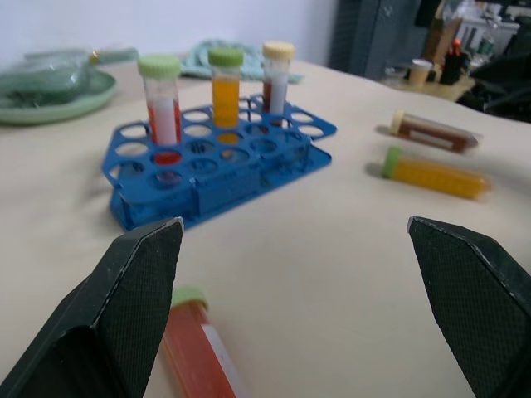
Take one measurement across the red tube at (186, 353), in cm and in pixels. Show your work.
Actual size ≈ 3.2 cm
Endpoints: (167, 362), (220, 339)
Size in pixels = √((220 - 167)² + (362 - 339)²) = 58 px
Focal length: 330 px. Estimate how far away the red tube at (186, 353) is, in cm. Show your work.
Distance from the camera = focal length · actual size / size in pixels = 330 · 3.2 / 58 = 18.2 cm
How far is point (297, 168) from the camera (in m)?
0.367
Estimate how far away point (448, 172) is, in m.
0.349
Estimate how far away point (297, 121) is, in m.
0.374
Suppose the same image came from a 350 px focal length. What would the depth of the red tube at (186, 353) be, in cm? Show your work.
Distance from the camera = focal length · actual size / size in pixels = 350 · 3.2 / 58 = 19.3 cm
